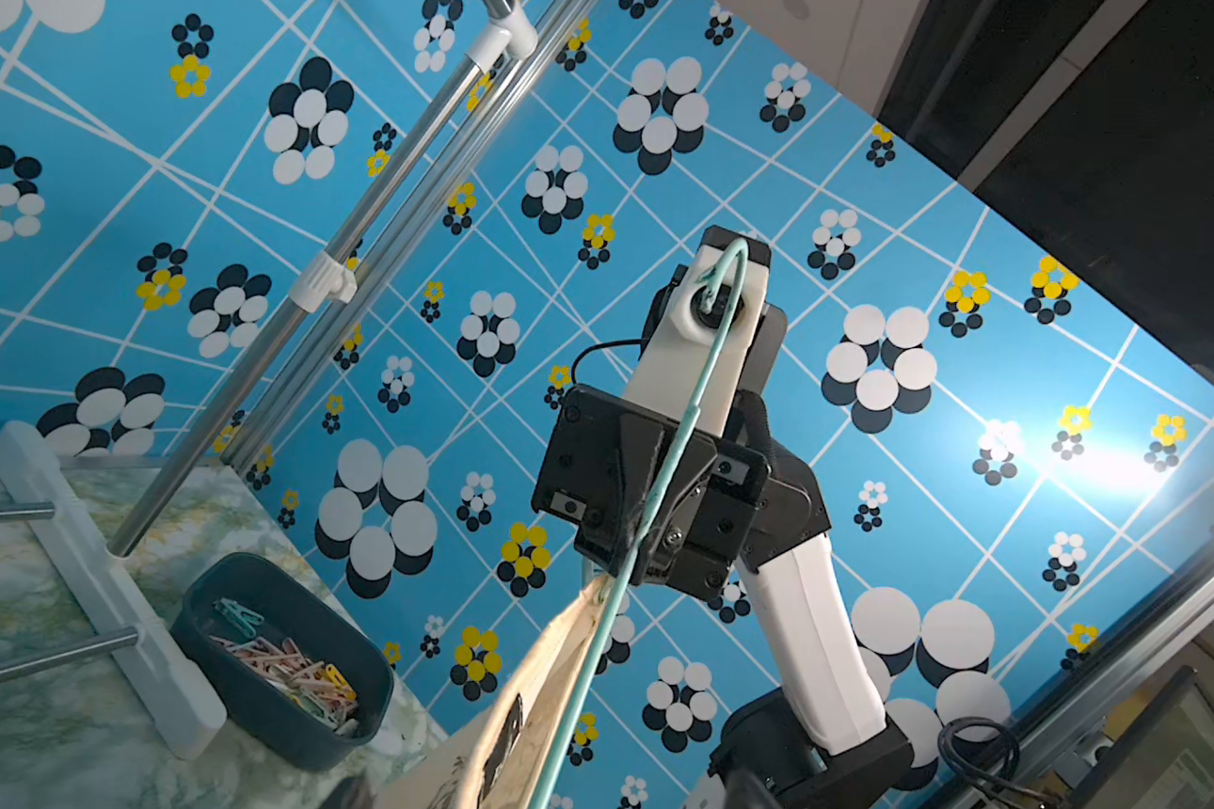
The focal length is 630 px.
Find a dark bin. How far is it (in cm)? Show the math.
Location: (245, 580)
Edges: (235, 721), (326, 606)
Span in the image = sqrt((326 - 235)^2 + (721 - 606)^2) = 147 px
Real span: about 17.1 cm
Depth = focal length * real span / span in the image = 630 * 17.1 / 147 = 73.3 cm
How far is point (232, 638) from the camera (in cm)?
73.3
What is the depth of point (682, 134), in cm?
84.6
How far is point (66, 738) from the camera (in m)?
0.53
